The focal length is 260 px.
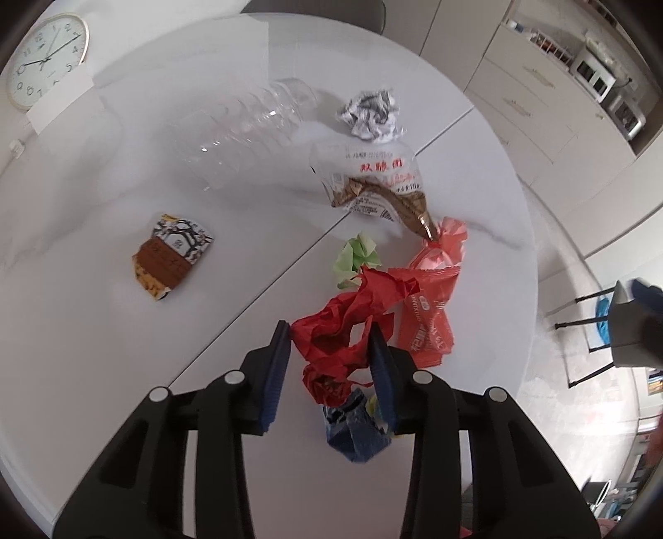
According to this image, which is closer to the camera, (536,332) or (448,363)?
(448,363)

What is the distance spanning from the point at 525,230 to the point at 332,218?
0.790 feet

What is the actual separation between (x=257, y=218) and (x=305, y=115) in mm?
146

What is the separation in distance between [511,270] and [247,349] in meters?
0.257

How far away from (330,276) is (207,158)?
16.6 centimetres

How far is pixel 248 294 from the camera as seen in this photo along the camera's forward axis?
0.174 m

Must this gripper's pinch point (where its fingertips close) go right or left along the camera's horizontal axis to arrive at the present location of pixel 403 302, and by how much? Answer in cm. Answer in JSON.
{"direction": "right", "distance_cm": 5.6}

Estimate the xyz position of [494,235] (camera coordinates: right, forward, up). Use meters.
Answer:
(0.178, 0.224, 0.037)

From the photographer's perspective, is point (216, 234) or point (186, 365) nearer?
point (186, 365)

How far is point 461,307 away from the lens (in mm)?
191

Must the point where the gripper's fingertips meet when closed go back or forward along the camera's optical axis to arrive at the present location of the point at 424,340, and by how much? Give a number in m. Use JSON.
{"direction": "forward", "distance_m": 0.025}

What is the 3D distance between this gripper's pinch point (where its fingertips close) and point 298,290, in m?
0.057

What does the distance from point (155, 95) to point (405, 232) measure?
1.319ft

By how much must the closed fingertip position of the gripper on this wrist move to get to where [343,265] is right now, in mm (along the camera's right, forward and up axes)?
(12, 33, 39)

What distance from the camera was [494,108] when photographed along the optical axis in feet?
3.813

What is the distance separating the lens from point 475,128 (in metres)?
0.297

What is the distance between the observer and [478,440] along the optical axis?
2.14 inches

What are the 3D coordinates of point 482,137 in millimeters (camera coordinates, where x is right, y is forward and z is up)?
(236, 291, 201)

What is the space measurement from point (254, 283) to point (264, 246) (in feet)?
0.098

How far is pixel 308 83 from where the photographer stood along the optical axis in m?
0.277

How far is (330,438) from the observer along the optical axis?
5.40 inches

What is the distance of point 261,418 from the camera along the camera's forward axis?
6.5cm

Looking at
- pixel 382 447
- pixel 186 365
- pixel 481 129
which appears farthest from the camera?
pixel 481 129

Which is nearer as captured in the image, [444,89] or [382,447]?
[382,447]

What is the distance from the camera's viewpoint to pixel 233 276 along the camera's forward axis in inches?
6.97

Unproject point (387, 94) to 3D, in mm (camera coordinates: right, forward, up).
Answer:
(65, 217, 187)

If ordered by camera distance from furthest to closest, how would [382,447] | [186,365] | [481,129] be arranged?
[481,129] → [186,365] → [382,447]
